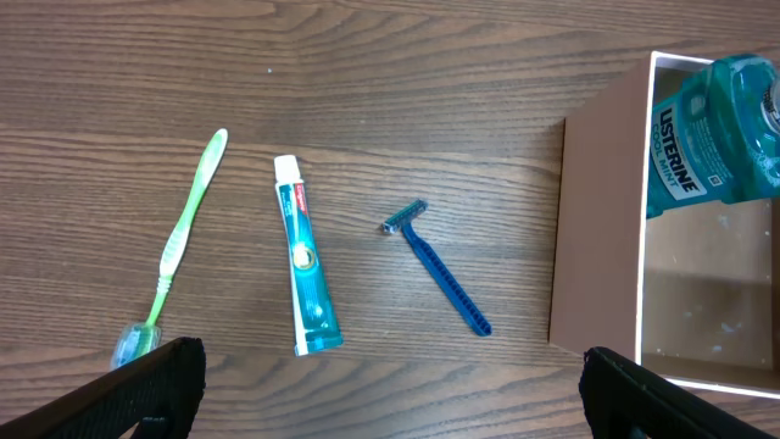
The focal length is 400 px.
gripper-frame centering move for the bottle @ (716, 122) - right: 17 cm / up: 3 cm
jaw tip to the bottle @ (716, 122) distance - 22 cm
